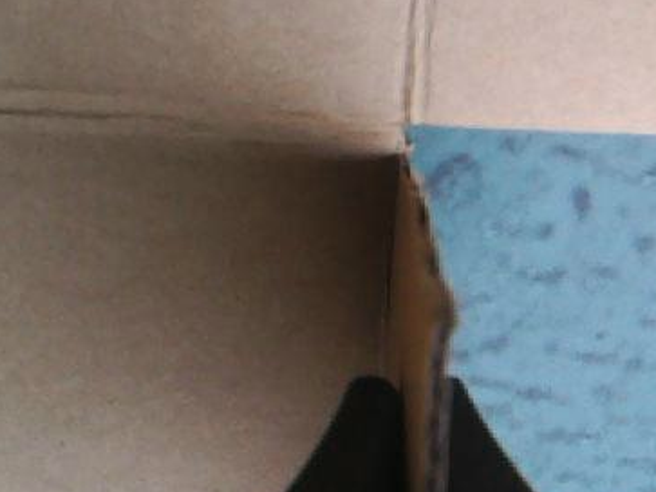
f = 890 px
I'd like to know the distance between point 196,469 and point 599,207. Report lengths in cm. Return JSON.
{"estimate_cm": 8.1}
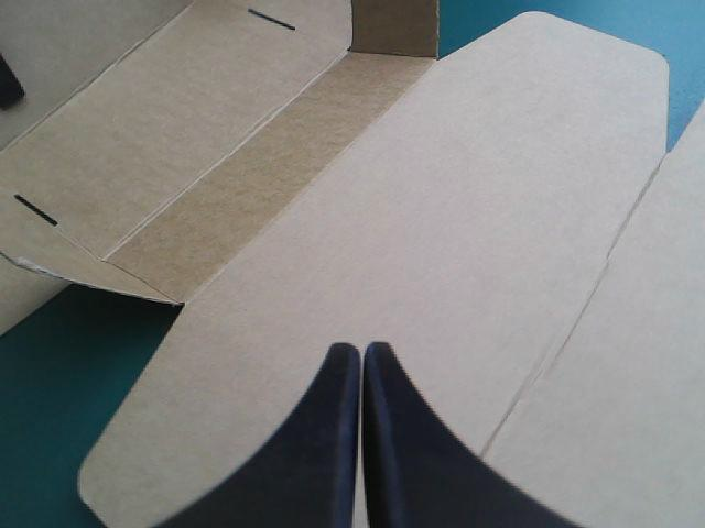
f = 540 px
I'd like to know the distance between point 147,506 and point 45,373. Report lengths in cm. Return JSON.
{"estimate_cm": 11.0}
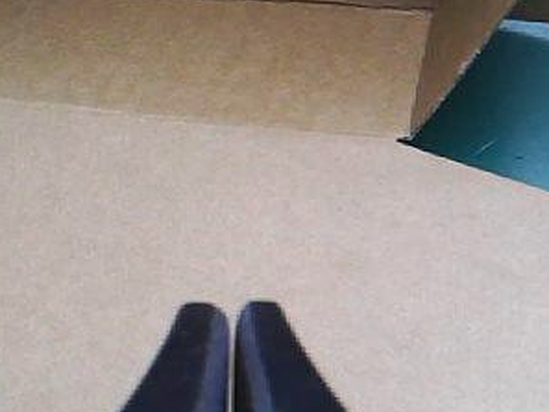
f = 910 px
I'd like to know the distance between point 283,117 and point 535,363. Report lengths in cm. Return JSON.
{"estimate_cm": 13.3}
